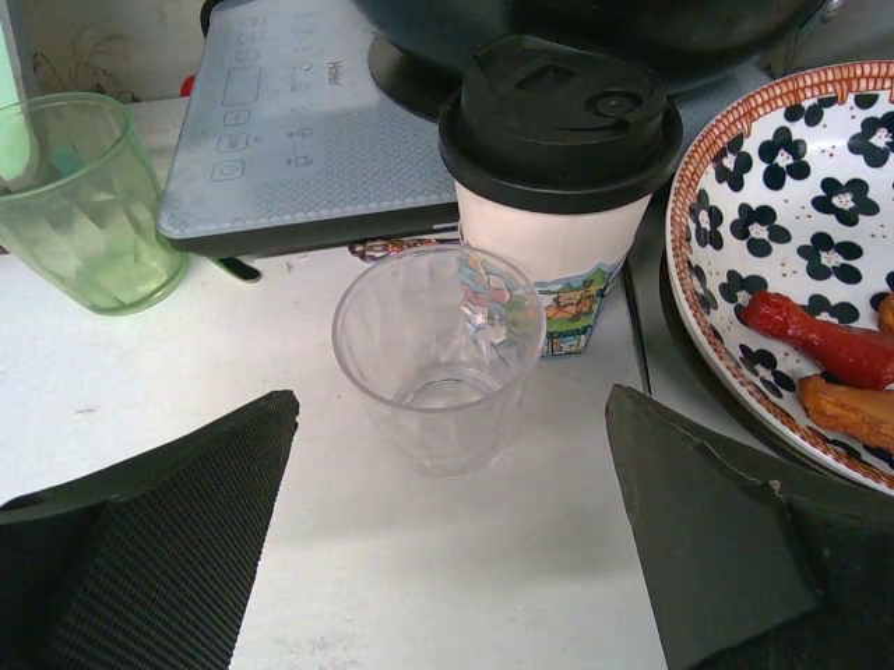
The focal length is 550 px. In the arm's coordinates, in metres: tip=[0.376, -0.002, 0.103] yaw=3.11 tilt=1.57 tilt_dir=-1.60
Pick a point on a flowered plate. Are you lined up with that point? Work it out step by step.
Flowered plate: at (780, 208)
Where the gripper would land if it went straight down: (452, 529)
Offset right in the picture ~ 0.157 m
Offset up in the picture ~ 0.129 m
Picture right, in the arm's axes = (cos(yaw), sin(yaw)) = (cos(3.11), sin(3.11)) = (-1.000, 0.032)
Picture up, in the arm's axes = (-sin(yaw), cos(yaw)) = (-0.032, -1.000)
Move = offset right * picture right + offset up * picture up = 0.157 * (-1.000, 0.032) + 0.129 * (-0.032, -1.000) = (-0.161, -0.124) m
Target = tip + move = (0.376, -0.002) + (-0.161, -0.124) = (0.215, -0.126) m
Distance to move = sqrt((-0.161)**2 + (-0.124)**2) = 0.203 m
Lined up (within 0.02 m)? 0.203 >= 0.02, so no
